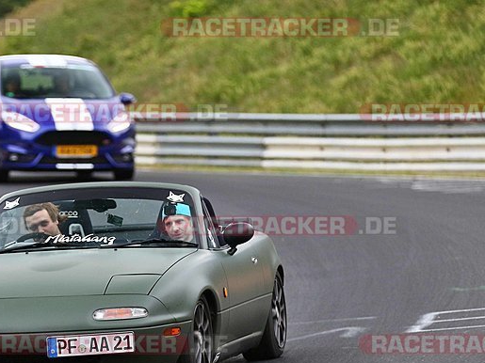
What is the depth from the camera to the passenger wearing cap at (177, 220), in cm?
1885.9
